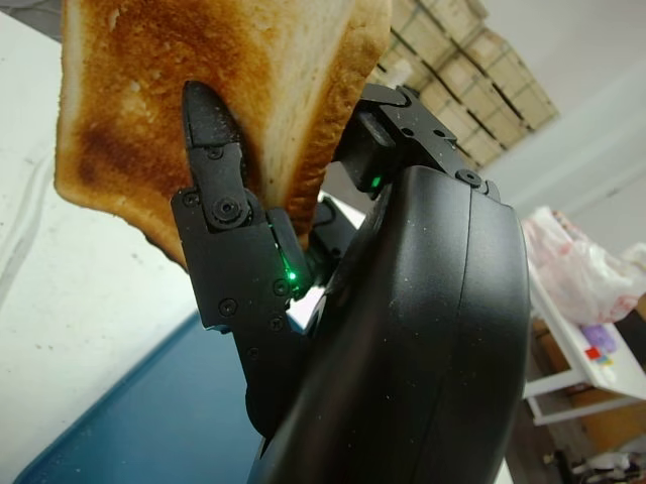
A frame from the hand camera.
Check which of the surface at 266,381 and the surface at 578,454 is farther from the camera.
The surface at 578,454
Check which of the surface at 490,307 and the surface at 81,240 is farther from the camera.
The surface at 81,240
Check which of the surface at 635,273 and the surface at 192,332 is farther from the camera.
The surface at 635,273
